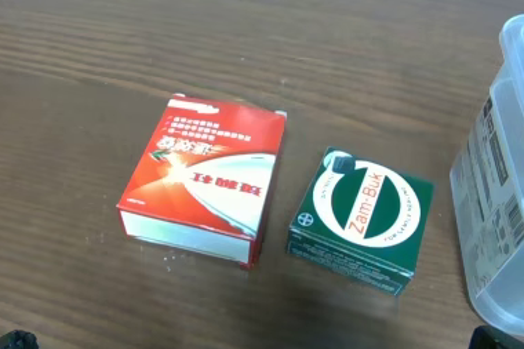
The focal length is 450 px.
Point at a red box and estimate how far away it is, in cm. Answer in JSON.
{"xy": [195, 193], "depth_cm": 22.7}
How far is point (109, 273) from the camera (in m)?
0.230
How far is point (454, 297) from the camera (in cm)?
23.1
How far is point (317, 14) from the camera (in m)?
0.387
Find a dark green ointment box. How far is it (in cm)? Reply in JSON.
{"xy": [360, 218], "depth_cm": 22.6}
